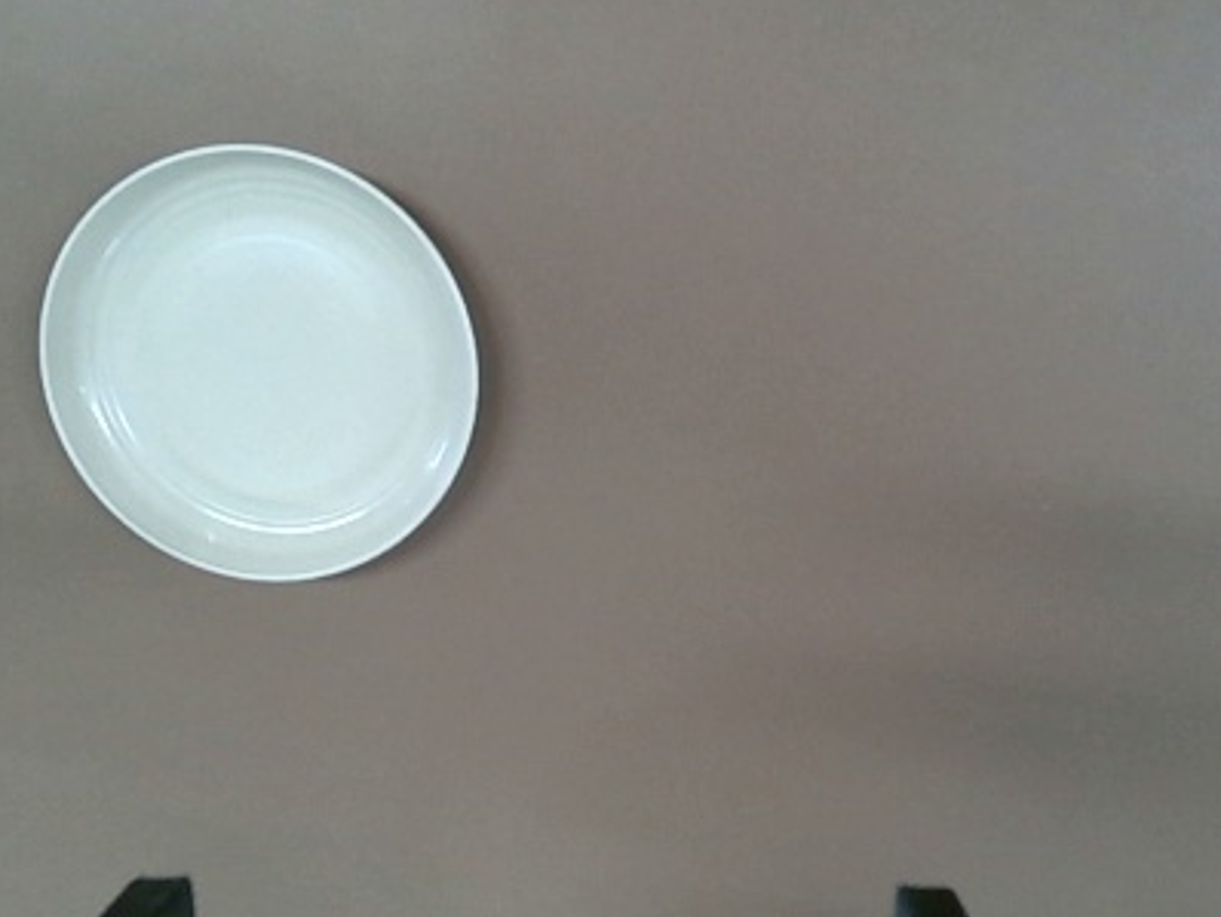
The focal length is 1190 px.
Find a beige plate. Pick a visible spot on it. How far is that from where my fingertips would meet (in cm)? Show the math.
Where the fingertips would meet: at (555, 912), depth ≈ 16.4 cm
Beige plate: at (259, 363), depth ≈ 55.1 cm
Forward = object depth − fingertip depth = 55.1 − 16.4 = 38.7 cm
Right of the fingertips ≈ -16.3 cm
Down from the fingertips ≈ -11.4 cm
Distance = √(forward² + right² + down²) = √(38.7² + (-16.3)² + (-11.4)²) = 43.5 cm
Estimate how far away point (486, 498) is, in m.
0.570
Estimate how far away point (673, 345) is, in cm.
54.9
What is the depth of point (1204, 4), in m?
0.503
